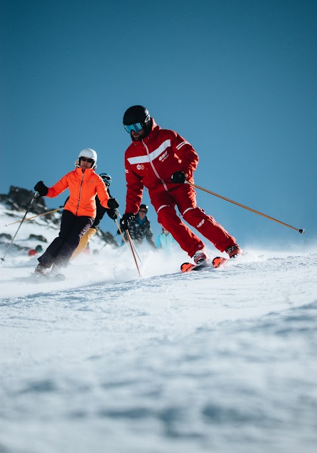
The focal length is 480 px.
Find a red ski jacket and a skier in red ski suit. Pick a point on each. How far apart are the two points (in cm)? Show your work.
Red ski jacket: pixel (156, 164), depth ≈ 447.1 cm
Skier in red ski suit: pixel (168, 185), depth ≈ 445.9 cm
Gap in the image plane ≈ 22.3 cm
Depth gap = 447.1 − 445.9 = 1.2 cm
Total distance = √(gap in the image plane² + depth gap²) = √(22.3² + 1.2²) = 22.3 cm
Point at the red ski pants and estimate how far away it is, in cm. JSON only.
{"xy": [189, 217], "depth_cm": 426.4}
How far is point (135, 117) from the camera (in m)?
4.45
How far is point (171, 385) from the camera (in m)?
1.90
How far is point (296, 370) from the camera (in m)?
1.90
